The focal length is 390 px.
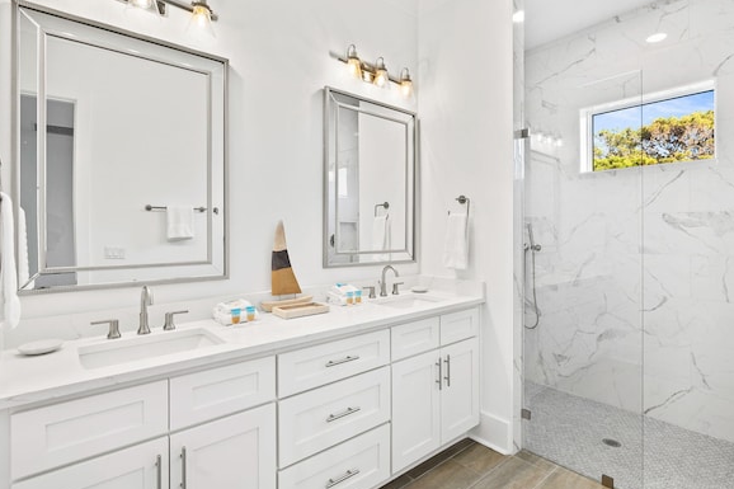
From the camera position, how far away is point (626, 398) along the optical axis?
84.1 inches

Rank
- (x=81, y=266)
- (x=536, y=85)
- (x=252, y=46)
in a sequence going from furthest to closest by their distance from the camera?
(x=536, y=85)
(x=252, y=46)
(x=81, y=266)

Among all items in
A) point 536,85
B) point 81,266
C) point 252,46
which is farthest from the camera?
point 536,85

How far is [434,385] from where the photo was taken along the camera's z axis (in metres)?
2.07

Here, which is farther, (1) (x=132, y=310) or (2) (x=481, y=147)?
(2) (x=481, y=147)

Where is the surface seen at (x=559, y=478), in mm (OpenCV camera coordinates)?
(989, 1199, 2018)

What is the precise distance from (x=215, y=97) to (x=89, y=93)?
0.49 metres

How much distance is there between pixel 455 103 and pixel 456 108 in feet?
0.12

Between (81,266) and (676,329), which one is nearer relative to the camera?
(81,266)

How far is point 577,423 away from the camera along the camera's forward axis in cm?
224

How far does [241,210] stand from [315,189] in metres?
0.46

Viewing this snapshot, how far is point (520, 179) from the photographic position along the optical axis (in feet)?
7.46

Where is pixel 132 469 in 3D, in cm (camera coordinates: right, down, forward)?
(-70, 67, 119)

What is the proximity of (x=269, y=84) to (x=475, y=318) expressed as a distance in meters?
1.74

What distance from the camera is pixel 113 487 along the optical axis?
1.16m

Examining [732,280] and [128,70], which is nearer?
[128,70]

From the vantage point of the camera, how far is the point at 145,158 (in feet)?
5.55

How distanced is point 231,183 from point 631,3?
266cm

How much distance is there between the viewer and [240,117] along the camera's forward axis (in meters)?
1.95

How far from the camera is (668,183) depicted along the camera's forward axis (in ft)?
7.34

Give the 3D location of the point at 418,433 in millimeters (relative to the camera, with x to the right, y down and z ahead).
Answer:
(260, 952, 1987)

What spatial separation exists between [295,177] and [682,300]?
7.81 feet

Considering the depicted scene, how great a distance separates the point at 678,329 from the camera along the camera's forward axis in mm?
2322
